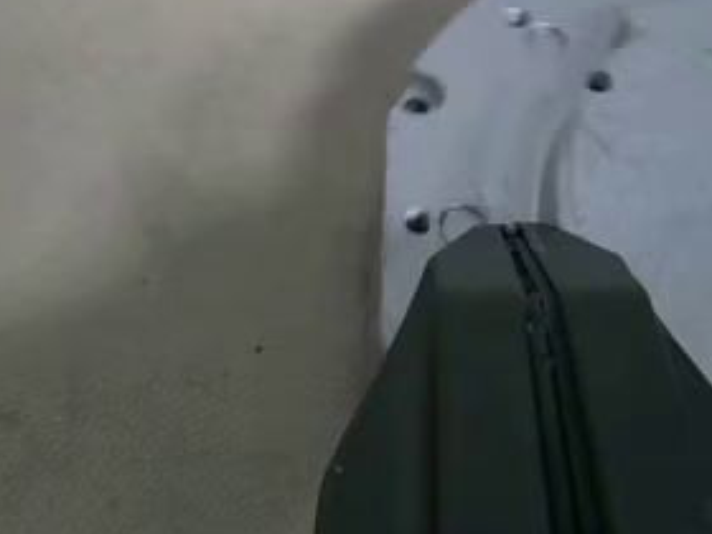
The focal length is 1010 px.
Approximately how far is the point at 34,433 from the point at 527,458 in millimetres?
66

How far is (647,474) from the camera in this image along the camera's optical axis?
6.1cm

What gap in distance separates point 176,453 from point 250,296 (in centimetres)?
2.1

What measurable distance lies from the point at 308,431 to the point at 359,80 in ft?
0.164

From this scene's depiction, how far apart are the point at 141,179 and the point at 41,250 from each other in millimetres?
15

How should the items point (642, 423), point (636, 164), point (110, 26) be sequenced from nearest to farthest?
point (642, 423)
point (636, 164)
point (110, 26)

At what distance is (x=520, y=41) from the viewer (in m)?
0.118

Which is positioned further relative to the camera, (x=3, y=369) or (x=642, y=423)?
(x=3, y=369)

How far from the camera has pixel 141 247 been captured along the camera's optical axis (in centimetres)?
12.1

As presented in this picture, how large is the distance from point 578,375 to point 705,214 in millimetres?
46

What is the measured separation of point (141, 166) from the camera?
0.409ft

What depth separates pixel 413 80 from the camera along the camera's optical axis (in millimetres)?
114

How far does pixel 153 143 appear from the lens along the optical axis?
126mm

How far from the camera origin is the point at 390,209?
10.6 cm

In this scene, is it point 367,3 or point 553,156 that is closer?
point 553,156

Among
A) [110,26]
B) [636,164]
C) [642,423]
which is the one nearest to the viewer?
[642,423]

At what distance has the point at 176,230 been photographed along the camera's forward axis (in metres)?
0.123

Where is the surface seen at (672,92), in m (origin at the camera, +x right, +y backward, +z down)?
(0.037, -0.112, -0.020)

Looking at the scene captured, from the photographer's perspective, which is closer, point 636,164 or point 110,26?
point 636,164

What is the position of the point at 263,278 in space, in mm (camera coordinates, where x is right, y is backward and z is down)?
(-11, -125, 1)

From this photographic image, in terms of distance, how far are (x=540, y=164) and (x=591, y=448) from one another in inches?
2.03

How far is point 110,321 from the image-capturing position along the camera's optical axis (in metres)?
0.117

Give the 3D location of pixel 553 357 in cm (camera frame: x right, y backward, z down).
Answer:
(1.4, -6.9, 0.6)
